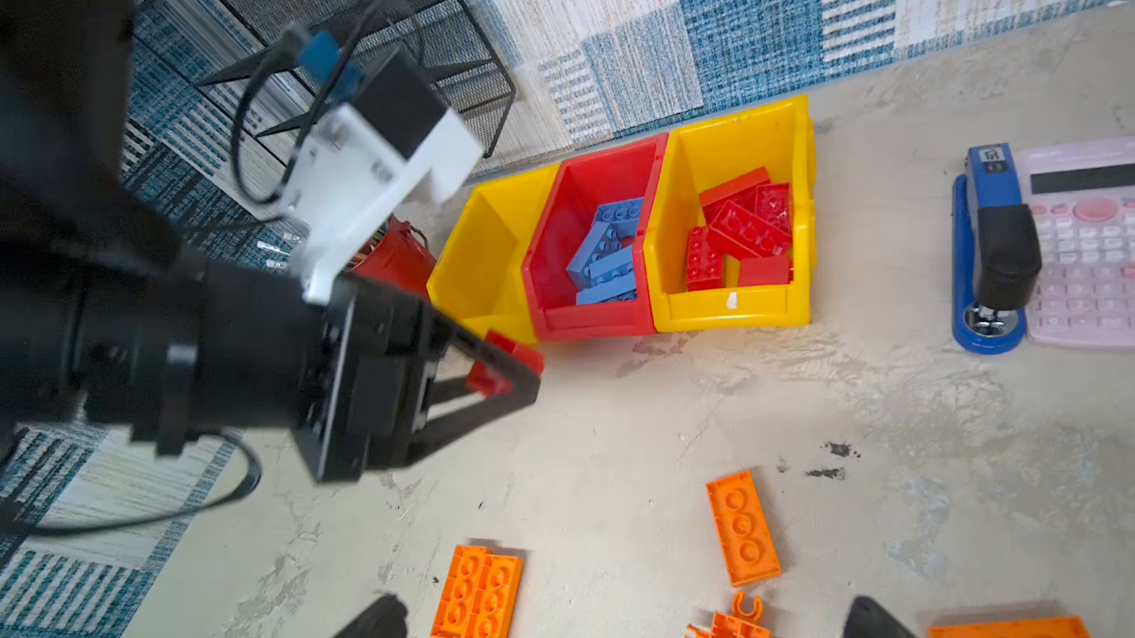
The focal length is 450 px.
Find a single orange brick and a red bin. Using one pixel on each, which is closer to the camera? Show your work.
Single orange brick: pixel (743, 527), depth ≈ 29.2 cm
Red bin: pixel (588, 319), depth ≈ 39.8 cm
Depths: 29.2 < 39.8
Closer: single orange brick
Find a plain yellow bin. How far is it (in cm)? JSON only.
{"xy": [479, 262], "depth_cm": 50.8}
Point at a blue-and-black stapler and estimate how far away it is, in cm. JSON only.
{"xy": [987, 262], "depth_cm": 25.9}
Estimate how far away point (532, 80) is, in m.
0.599
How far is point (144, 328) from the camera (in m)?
0.127
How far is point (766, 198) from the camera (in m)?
0.398
